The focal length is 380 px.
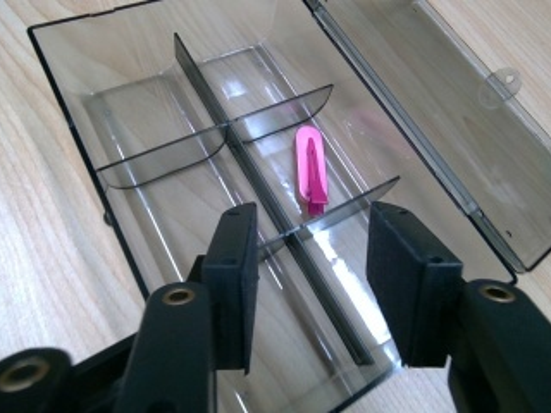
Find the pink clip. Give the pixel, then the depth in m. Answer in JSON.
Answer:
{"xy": [310, 169], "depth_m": 0.188}

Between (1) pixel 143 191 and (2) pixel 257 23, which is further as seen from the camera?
(2) pixel 257 23

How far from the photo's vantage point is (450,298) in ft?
0.231

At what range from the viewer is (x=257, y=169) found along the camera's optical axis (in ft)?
0.628

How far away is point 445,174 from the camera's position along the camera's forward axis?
0.509 ft

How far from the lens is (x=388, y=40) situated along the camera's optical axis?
0.812 ft

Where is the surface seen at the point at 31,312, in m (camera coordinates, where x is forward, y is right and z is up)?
(0.154, -0.099, -0.043)

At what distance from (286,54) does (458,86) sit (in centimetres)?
11.5

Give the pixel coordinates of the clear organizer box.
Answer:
(124, 250)

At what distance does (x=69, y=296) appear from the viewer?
0.158 m

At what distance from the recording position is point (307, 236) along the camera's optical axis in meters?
0.178

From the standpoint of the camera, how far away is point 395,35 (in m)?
0.250

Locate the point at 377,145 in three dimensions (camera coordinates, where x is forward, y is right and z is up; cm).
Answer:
(20.8, 5.7, 3.4)

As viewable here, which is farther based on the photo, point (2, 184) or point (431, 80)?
point (431, 80)

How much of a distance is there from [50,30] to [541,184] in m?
0.267

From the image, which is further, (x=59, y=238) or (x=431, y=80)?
(x=431, y=80)

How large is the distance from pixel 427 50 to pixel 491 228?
0.504 feet

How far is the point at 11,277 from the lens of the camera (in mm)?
157

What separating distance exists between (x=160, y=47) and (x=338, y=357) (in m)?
0.175
